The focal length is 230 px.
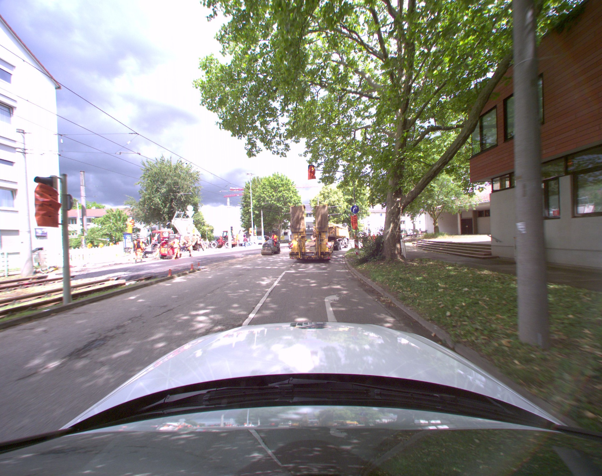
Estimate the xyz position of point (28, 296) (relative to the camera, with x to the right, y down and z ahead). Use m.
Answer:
(-8.30, 1.78, 6.76)

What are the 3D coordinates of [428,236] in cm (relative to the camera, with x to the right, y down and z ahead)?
(1457, -5, 2654)

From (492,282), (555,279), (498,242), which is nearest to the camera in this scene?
(492,282)

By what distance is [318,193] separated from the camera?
6035 cm

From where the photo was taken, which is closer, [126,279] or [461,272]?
[461,272]

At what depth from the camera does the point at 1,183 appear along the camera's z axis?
14.5 m

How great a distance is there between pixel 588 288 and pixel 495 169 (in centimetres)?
725

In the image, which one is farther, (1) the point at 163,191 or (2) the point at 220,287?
(1) the point at 163,191

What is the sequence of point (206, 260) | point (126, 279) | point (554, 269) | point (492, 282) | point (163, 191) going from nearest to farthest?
point (492, 282)
point (554, 269)
point (126, 279)
point (206, 260)
point (163, 191)

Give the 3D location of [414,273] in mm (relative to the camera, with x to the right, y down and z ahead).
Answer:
(3538, 1189, 7298)

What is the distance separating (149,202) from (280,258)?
39.6 metres

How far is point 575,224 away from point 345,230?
21353 millimetres

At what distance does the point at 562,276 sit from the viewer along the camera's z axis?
6.46 m

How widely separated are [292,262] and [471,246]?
11.1 meters

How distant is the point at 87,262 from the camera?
1407cm

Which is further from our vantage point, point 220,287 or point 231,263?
point 231,263

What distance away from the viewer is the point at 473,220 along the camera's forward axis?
1335 inches

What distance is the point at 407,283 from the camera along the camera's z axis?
6084 millimetres

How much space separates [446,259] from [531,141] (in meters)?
10.4

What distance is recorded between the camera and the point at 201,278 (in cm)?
911

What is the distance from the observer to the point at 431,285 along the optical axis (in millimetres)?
5736

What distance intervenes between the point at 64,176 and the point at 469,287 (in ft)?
33.6

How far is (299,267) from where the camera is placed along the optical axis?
39.2ft
